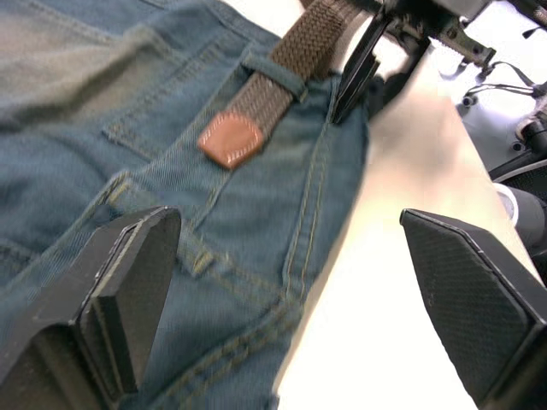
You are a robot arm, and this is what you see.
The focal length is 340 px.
1. Need depth of point (216, 85) from the camera. Use m.
0.253 meters from the camera.
2. Estimate how far from the lens point (180, 287) is. Use m.
That's 0.172 meters.
3. Measure how far point (180, 287) and point (329, 58) are from each other. Use m.
0.207 meters
4. Point (467, 234) is how far from the camera, in m?
That's 0.075 meters.
5. For this image, determine the depth of point (468, 353). Use m.
Approximately 0.071 meters.
6. How far does point (329, 58) lie from the point of view of this shot, in m?
It's 0.267 meters away.
7. Which is farther away in this picture, point (141, 280) or point (208, 179)?
It would be point (208, 179).
8. Find the real distance, not the image one, between point (468, 353) and point (141, 280). Use m.
Estimated: 0.071 meters.
